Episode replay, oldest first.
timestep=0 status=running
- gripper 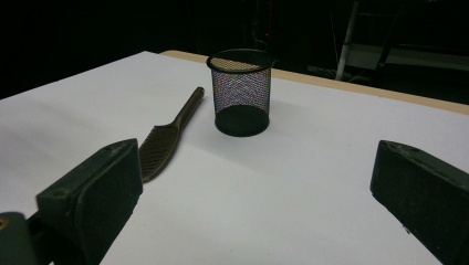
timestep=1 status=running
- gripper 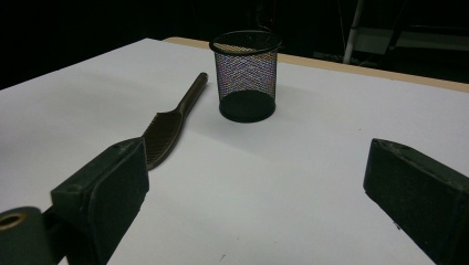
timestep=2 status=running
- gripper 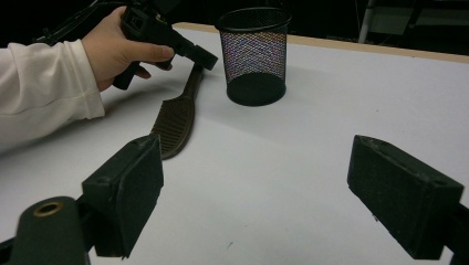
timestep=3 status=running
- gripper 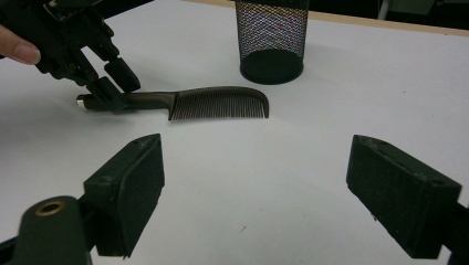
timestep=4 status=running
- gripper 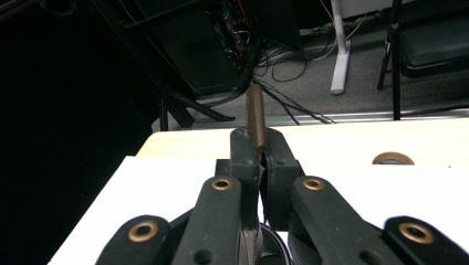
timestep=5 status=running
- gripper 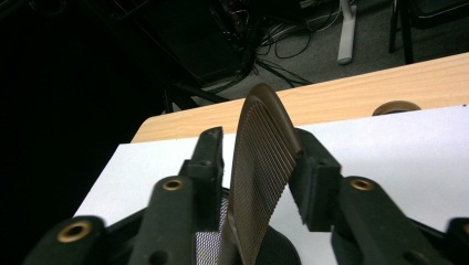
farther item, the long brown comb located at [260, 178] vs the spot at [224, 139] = The spot at [224, 139]
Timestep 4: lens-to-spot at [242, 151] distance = 4 inches
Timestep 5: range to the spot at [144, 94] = 60 inches
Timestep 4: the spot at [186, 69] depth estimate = 64 inches
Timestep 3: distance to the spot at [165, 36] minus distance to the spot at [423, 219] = 14 inches
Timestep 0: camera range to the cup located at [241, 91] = 12 inches
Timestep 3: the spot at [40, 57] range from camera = 8 inches
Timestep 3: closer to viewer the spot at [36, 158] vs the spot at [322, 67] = The spot at [36, 158]
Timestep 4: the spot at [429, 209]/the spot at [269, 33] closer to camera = The spot at [429, 209]
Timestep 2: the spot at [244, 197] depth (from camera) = 8 inches
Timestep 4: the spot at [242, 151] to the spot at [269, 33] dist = 76 inches
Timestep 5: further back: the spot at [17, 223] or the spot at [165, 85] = The spot at [165, 85]
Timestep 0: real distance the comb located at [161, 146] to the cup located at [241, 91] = 5 inches
